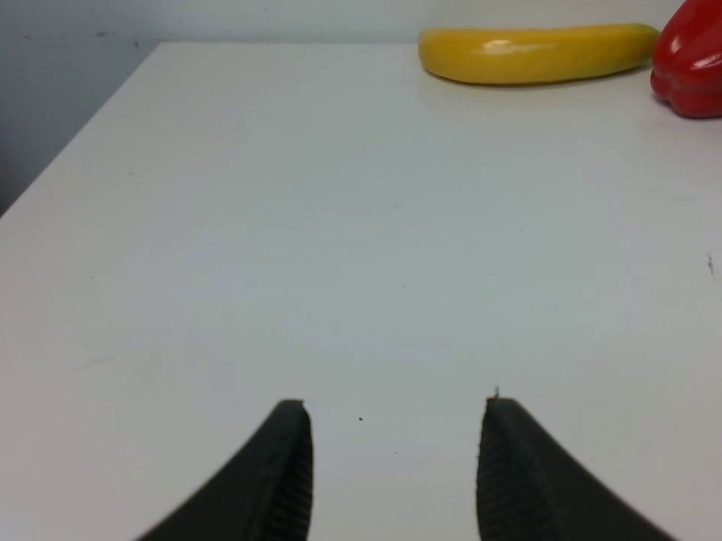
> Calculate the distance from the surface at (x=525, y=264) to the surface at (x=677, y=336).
7.8 centimetres
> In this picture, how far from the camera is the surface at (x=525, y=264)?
34.0 centimetres
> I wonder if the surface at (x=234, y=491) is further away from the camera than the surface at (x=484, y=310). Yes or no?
No
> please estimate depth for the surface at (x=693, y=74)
40.6 centimetres
